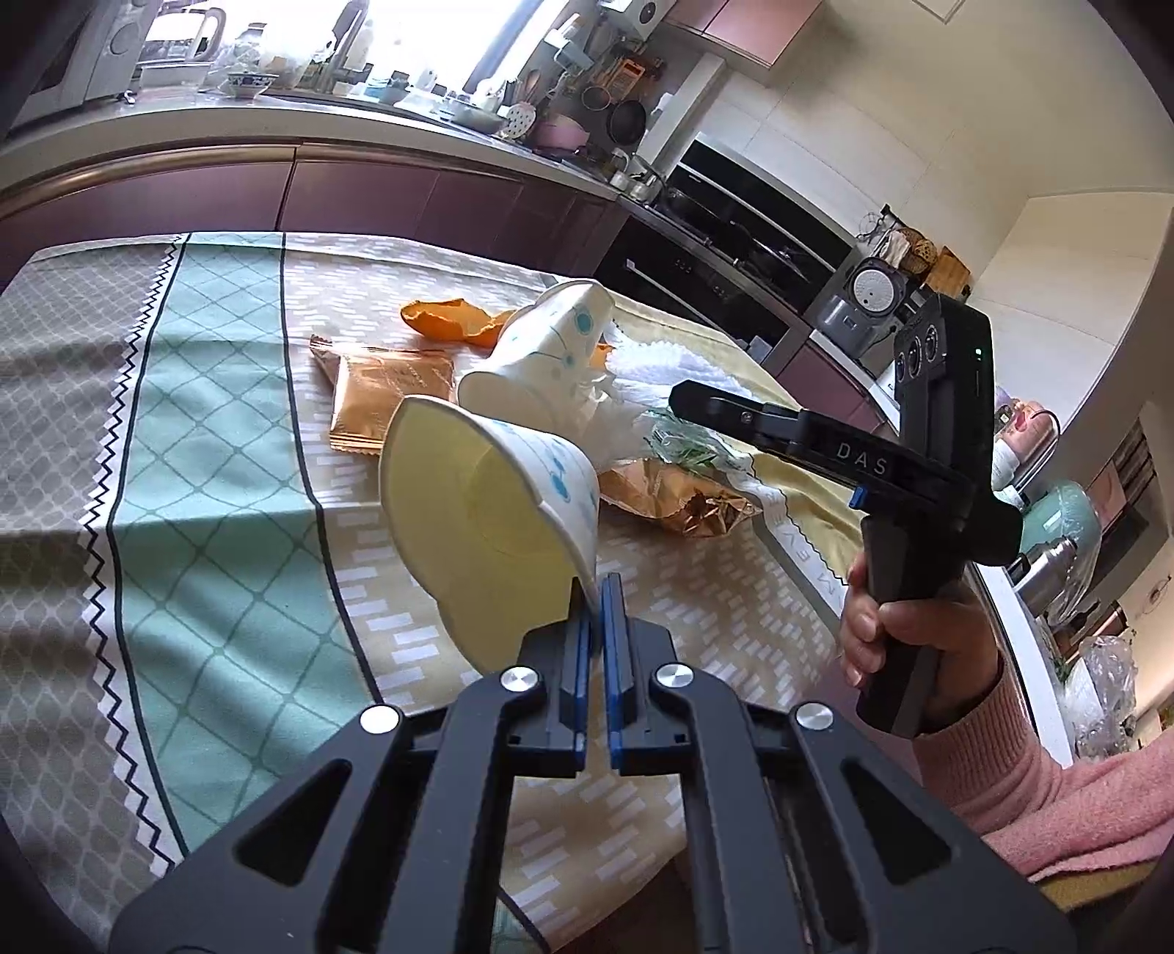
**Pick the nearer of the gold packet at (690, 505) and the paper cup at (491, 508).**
paper cup

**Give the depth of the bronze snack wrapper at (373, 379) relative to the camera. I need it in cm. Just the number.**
18.5

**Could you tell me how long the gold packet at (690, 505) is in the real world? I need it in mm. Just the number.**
81

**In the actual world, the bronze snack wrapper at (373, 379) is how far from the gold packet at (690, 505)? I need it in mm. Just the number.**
168

